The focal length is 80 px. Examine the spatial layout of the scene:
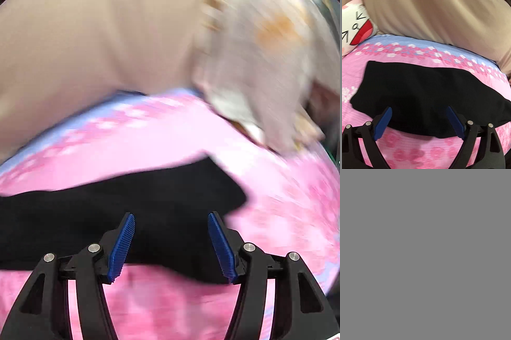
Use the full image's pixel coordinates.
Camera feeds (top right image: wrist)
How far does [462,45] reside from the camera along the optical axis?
1.373 feet

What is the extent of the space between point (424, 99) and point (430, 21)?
0.370m

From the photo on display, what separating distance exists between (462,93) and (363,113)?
0.934 feet

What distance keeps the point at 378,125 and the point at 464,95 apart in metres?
0.236

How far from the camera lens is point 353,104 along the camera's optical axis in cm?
14.2

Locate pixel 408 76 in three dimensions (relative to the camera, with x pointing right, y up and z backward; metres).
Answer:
(-0.052, 0.024, -0.223)

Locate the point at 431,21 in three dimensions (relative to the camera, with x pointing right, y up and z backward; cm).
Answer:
(3.2, 31.4, -30.7)

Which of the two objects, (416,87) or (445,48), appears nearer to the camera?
(416,87)

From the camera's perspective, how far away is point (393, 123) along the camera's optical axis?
0.493ft

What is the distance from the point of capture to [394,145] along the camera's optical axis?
0.412 feet

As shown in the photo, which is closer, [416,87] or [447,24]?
[416,87]

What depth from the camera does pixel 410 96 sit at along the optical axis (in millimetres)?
193

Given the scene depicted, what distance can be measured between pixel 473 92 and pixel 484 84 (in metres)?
0.102

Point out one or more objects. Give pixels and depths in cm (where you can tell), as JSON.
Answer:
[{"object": "cartoon cat pillow", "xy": [345, 30]}, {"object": "beige quilt", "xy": [445, 26], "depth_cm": 31.4}]

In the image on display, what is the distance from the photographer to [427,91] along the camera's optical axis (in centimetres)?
21.1

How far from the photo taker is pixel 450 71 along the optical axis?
0.858 feet

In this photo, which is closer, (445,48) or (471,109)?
(471,109)

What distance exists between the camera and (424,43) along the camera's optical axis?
0.415 metres
